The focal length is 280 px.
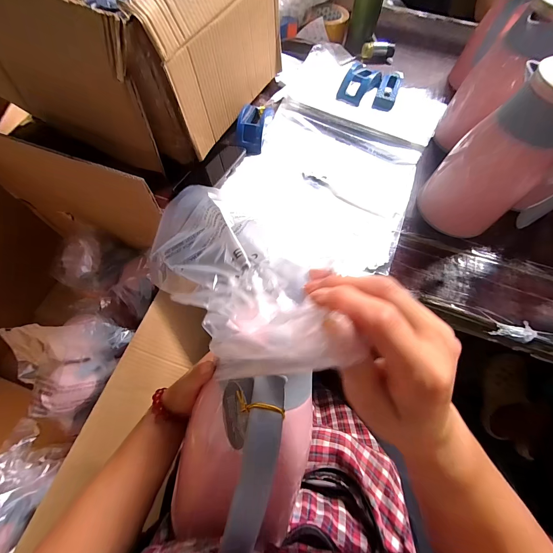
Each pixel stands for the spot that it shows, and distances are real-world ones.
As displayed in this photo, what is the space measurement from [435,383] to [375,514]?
0.33 meters

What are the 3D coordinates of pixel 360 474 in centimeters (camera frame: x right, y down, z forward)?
(11.3, 26.7, 37.9)

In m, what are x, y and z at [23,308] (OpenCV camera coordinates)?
(-0.805, 0.100, 0.878)

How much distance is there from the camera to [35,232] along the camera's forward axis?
0.84 metres

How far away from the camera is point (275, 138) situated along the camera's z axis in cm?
60.8

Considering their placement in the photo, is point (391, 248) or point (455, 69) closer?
point (391, 248)

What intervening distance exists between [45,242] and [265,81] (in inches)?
32.89

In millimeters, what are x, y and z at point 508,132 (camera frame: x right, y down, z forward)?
(335, -208, 402)

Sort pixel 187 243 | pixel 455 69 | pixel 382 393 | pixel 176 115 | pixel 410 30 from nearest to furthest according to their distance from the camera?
pixel 382 393
pixel 187 243
pixel 176 115
pixel 455 69
pixel 410 30

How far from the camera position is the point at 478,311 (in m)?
0.47

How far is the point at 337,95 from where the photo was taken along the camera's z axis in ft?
2.27

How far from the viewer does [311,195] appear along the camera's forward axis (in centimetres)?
54.8

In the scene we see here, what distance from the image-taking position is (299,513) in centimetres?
34.0

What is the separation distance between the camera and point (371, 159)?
1.941ft

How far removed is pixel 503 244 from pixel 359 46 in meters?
0.67

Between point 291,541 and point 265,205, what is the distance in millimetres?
479

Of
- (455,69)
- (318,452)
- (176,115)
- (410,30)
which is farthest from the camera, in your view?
(410,30)

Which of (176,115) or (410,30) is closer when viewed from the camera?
(176,115)

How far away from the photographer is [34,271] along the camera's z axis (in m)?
0.88

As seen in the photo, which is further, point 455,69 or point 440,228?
point 455,69

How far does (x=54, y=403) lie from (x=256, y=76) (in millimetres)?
770

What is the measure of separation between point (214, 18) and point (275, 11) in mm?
204

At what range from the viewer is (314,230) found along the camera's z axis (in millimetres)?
524
